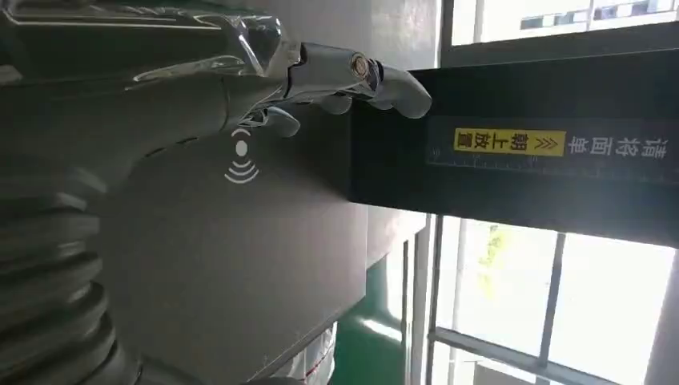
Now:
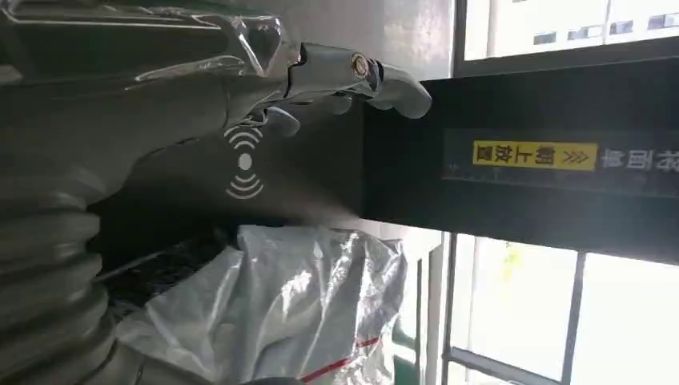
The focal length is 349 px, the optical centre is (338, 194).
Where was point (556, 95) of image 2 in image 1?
[531, 86]
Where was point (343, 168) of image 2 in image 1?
[332, 155]
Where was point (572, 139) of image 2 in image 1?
[544, 127]
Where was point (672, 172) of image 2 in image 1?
[629, 157]
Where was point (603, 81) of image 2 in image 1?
[572, 74]
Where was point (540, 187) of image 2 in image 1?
[514, 171]
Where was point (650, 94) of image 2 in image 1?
[612, 86]
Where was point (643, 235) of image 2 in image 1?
[604, 214]
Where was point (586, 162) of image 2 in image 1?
[555, 148]
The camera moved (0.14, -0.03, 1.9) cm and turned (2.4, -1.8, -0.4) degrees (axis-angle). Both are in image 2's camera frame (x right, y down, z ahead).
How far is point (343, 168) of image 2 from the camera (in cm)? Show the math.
Same point in image 1: (332, 155)
Lens distortion: small
Corrected for the turn = (332, 155) rotated by (-2.4, 1.8, 0.4) degrees = (343, 170)
Parallax in y = 170 - 168 = 2 px, too small to triangulate
Depth by eye ≈ 32.8 cm
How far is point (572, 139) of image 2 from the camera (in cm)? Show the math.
Same point in image 1: (544, 127)
Lens distortion: small
Corrected for the turn = (544, 127) rotated by (-2.4, 1.8, 0.4) degrees = (558, 142)
Parallax in x = 558 - 572 = -14 px
Pixels from centre = 558 - 338 = 220 px
Depth = (focal length × move right - pixels from centre × move ahead) / parallax = (349 × 0.14 - 220 × 1.9) / (-14) = (48.86 - 418) / (-14) = -369.14 / (-14) = 26.4 cm
